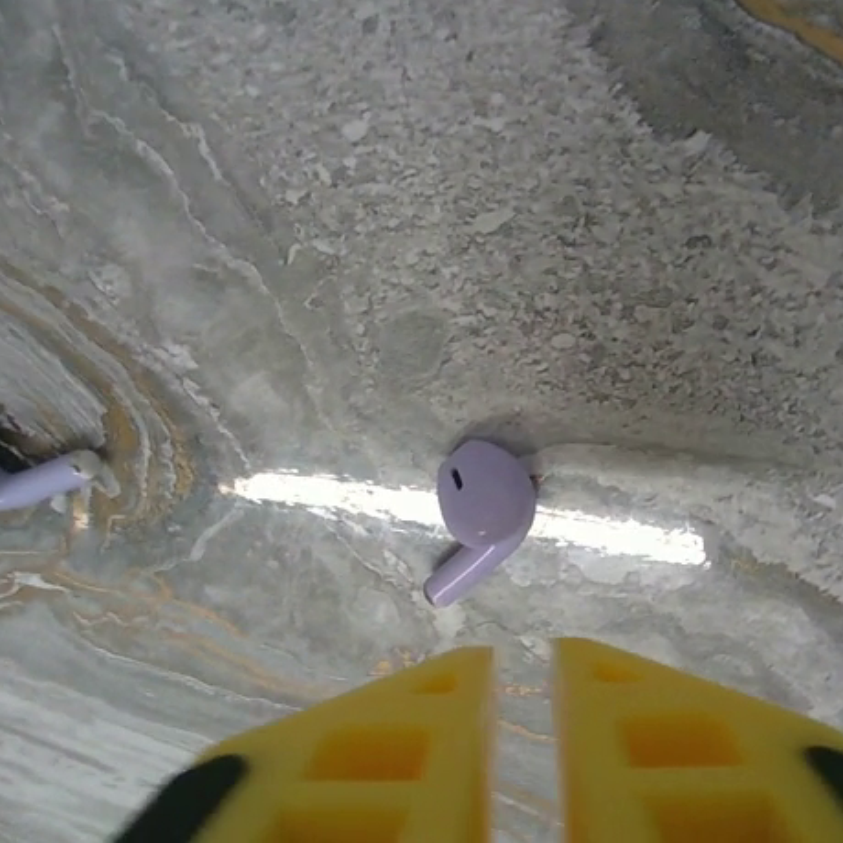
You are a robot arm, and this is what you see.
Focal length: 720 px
### Robot, how far are your fingertips from the glossy lavender earbud at (481, 515)? A rough figure will do.
approximately 1 in

